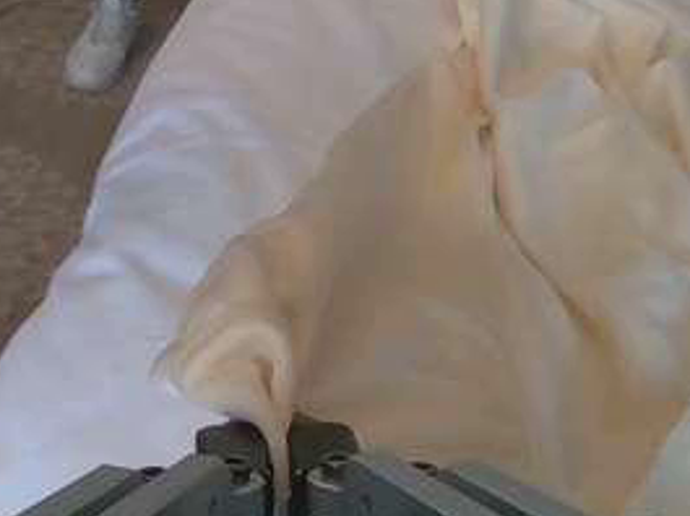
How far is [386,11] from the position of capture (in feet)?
2.078

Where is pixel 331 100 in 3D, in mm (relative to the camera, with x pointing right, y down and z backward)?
(-8, -82, -534)

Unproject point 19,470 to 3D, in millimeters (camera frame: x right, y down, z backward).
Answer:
(-106, 69, -326)

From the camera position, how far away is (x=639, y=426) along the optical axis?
378 mm

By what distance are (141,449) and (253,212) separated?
0.135 metres

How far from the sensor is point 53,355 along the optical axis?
366 mm

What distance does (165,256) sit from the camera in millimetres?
408

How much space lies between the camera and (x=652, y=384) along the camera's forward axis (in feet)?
1.281

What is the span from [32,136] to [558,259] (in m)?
1.304

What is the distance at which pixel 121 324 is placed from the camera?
37.9cm

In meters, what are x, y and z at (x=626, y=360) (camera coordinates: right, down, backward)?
(0.102, 0.038, -0.397)

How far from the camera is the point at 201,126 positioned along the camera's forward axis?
49.4cm

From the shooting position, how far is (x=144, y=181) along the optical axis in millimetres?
459

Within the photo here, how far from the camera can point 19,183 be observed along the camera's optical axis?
1.474 m
